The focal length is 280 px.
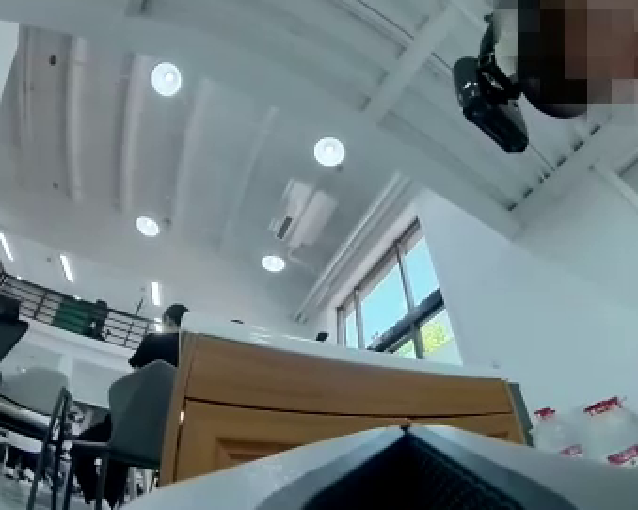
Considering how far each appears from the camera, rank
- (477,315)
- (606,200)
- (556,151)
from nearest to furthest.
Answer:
(606,200), (556,151), (477,315)

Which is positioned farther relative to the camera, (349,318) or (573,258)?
(349,318)

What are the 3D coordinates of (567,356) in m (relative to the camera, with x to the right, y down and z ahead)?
(2.044, 0.832, 1.681)

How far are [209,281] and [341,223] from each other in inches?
148.47

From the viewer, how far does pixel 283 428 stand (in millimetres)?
278

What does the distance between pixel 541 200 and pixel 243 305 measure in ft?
22.855

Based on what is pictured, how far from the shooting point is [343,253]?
20.639 feet

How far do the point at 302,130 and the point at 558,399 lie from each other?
5.679 metres

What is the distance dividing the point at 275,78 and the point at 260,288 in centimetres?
661.2

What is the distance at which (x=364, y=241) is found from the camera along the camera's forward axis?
19.930ft

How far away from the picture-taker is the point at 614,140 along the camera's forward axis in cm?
171.3

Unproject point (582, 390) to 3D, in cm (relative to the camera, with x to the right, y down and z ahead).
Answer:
(203.1, 105.8, 144.8)

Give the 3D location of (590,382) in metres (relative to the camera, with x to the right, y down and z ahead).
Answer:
(2.068, 0.983, 1.414)

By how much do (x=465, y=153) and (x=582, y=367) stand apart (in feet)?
7.112

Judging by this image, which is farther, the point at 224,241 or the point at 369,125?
the point at 224,241

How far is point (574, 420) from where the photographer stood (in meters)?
1.012

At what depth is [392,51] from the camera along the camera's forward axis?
1825mm

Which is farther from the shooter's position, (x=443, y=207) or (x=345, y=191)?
(x=345, y=191)

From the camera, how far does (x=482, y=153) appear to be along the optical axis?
2.285 metres

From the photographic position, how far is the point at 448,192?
235.9 cm

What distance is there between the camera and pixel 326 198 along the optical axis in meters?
5.859

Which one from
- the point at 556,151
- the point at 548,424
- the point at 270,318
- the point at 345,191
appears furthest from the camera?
the point at 270,318

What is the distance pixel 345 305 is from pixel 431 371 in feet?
22.169
